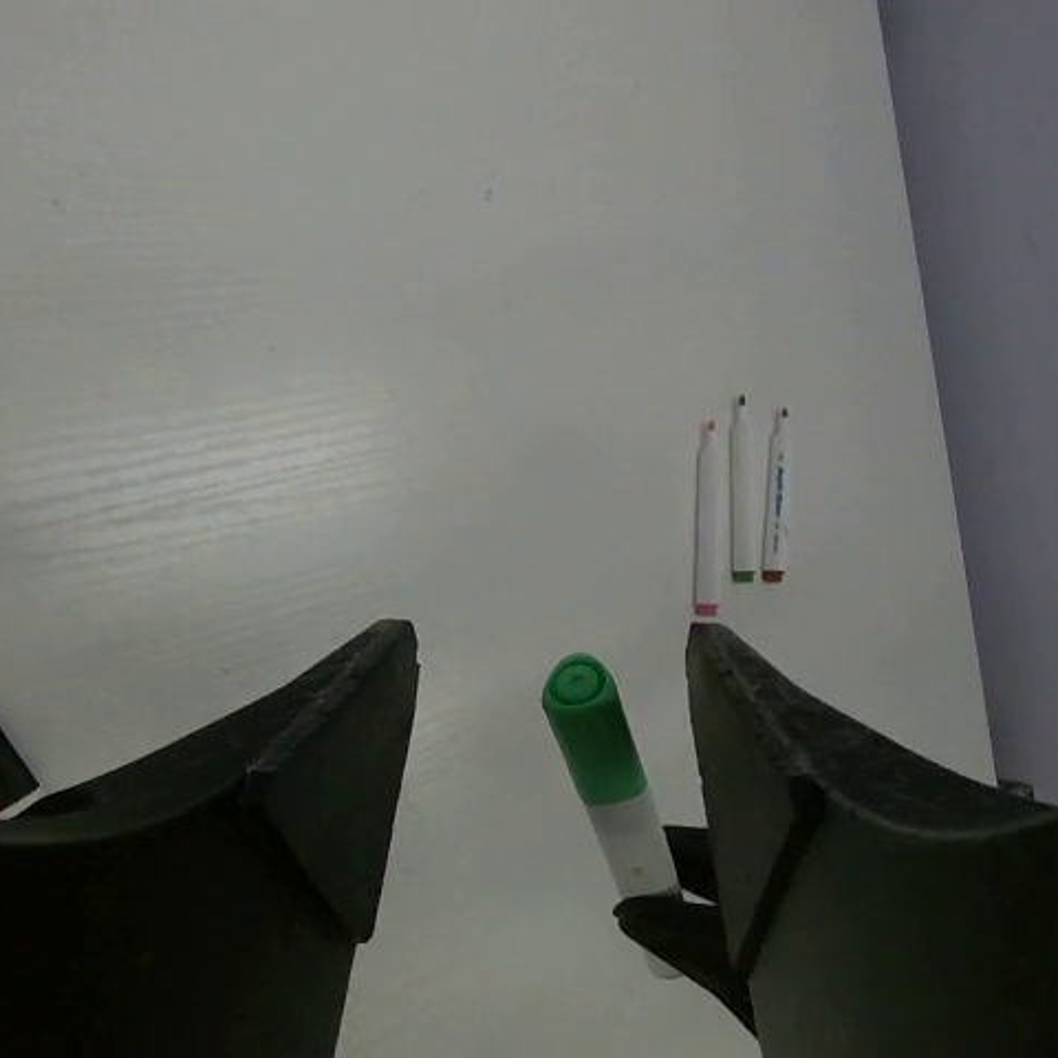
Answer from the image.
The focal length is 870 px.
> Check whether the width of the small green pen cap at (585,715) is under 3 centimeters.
Yes
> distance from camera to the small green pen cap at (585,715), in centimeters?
About 13.7 centimeters
